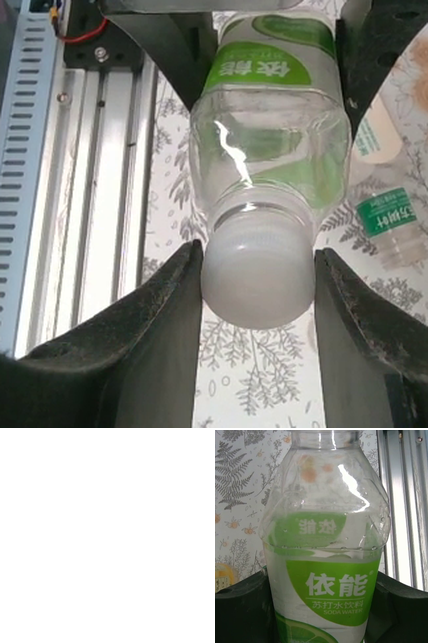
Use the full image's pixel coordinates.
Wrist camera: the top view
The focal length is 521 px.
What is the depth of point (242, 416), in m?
0.383
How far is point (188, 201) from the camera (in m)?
0.434
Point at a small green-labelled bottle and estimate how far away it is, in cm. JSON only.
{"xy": [385, 219], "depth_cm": 39.0}
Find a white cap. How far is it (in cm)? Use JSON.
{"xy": [259, 267], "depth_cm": 13.4}
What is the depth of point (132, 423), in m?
0.068
